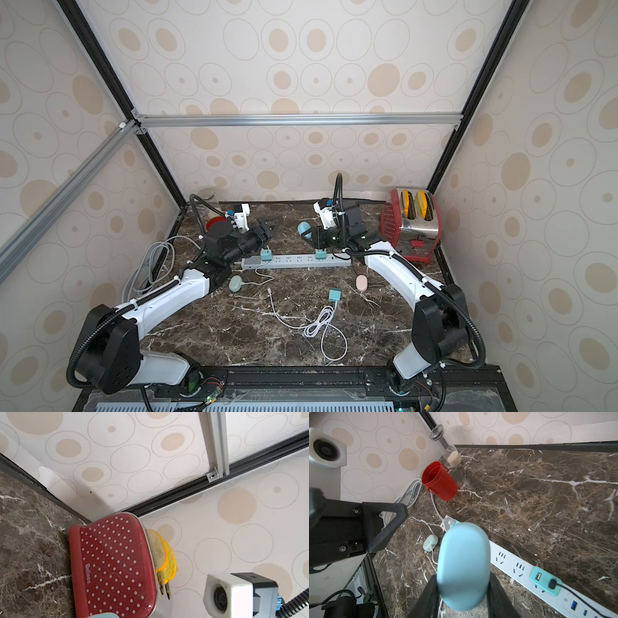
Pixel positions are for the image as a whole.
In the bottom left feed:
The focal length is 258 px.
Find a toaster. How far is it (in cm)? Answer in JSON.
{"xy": [111, 567], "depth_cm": 56.1}
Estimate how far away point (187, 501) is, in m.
0.821
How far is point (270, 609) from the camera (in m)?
0.192
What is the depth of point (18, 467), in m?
0.588
